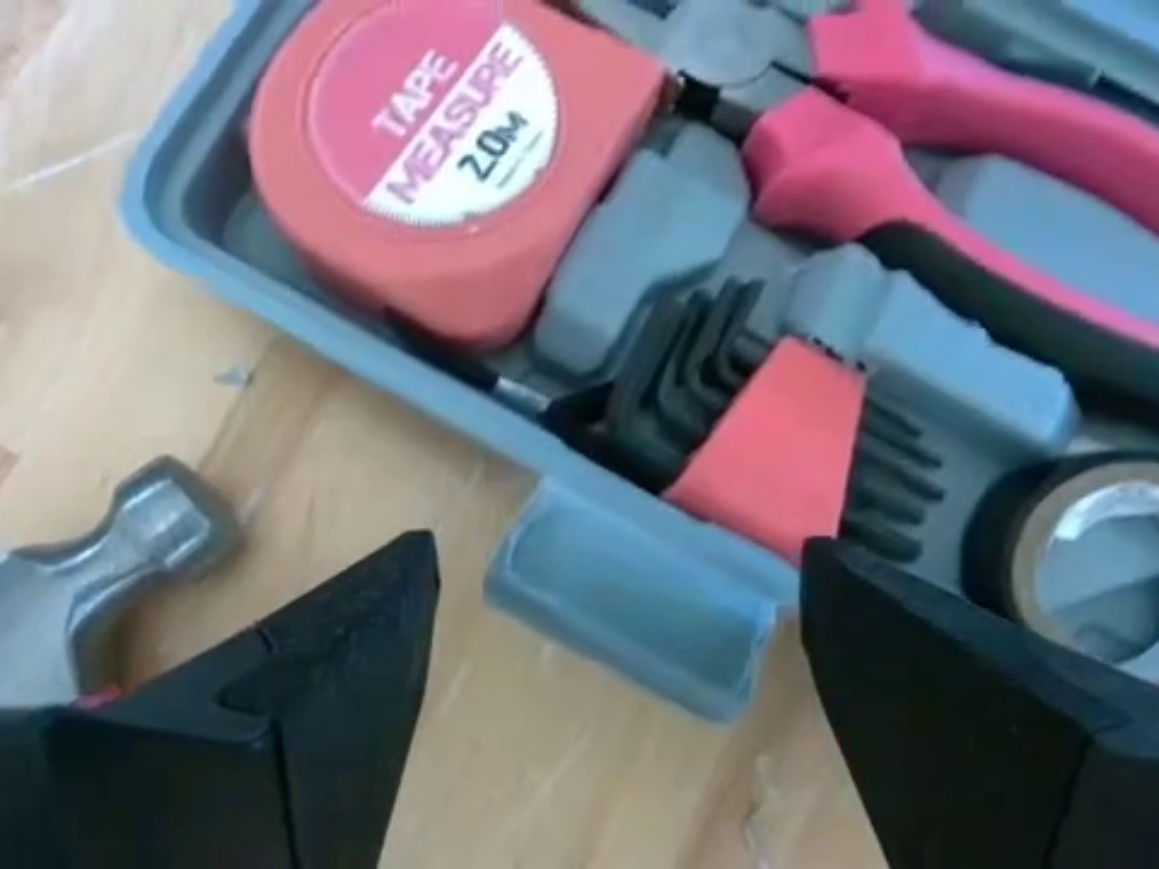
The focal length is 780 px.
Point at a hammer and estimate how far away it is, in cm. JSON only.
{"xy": [66, 592], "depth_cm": 12.0}
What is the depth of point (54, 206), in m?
0.15
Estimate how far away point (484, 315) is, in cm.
12.3
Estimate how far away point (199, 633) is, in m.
0.14
